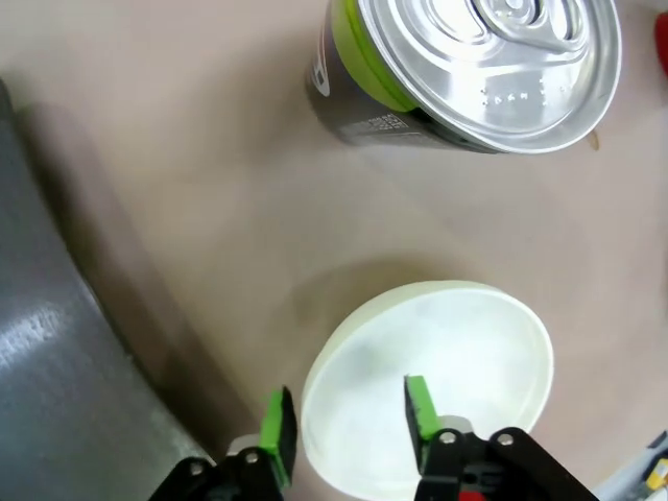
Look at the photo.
Range to the white bowl at (449, 356)? Reply in plain English.
=> 15.7 centimetres from the camera.
Based on this photo, what's the distance between the point at (537, 193) and the white bowl at (449, 356)? Reply in plain English.
=> roughly 10.9 centimetres
How much distance separates the camera from the point at (115, 62)? Reply in plain English.
=> 12.4 centimetres or so.
As seen in the photo, which lies farther from the camera: the point at (356, 445) or the point at (537, 193)? Reply in plain English.
=> That's the point at (537, 193).
Please tell me the depth of the point at (239, 362) as seen from the camera. Reply in plain English.
=> Depth: 18.3 centimetres.
Less than 47 centimetres from the camera: is that where the point at (644, 343) is? Reply YES or NO.
=> YES.
